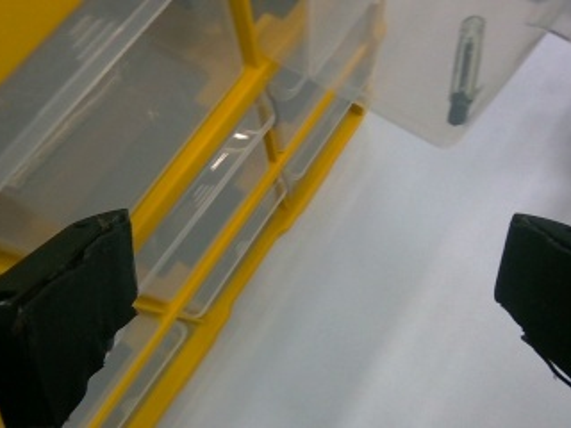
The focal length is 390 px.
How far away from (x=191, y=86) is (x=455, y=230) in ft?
0.98

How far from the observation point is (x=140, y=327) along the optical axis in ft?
0.71

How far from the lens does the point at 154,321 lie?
8.93 inches

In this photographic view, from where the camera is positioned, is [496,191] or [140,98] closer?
[140,98]

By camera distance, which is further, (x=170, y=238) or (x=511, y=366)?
(x=511, y=366)

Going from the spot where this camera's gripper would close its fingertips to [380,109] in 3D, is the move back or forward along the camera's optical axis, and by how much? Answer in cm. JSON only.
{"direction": "forward", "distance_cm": 4.5}

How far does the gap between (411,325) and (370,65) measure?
0.26m

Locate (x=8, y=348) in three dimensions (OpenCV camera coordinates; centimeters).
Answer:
(-4.1, 2.0, 5.6)

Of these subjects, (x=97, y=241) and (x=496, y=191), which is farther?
(x=496, y=191)

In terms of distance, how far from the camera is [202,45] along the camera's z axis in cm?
14.1

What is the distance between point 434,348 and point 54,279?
0.34m

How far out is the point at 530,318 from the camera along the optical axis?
84mm

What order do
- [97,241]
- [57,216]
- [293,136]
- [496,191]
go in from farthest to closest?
[496,191] → [293,136] → [57,216] → [97,241]

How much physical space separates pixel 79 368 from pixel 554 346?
3.64 inches

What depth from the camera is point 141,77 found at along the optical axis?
4.93 inches

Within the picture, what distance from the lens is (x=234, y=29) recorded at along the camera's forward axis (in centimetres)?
15.2

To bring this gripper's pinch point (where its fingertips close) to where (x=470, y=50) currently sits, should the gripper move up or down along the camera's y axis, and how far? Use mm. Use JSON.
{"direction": "up", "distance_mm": 56}

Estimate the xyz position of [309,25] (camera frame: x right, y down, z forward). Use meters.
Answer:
(0.009, -0.070, 0.143)

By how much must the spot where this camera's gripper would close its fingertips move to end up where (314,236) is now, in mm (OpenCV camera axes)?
(20, 14, 258)

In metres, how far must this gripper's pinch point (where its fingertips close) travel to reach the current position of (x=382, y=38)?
0.07

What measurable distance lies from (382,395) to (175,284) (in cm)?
20.7

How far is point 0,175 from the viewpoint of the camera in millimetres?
86

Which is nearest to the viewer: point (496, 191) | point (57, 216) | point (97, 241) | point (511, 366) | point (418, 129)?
point (97, 241)

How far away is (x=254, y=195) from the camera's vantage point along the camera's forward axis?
0.26m

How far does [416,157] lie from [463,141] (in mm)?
51

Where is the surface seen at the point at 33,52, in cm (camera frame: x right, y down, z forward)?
(-5.4, -3.5, 8.2)

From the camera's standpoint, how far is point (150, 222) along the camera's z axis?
16.2 centimetres
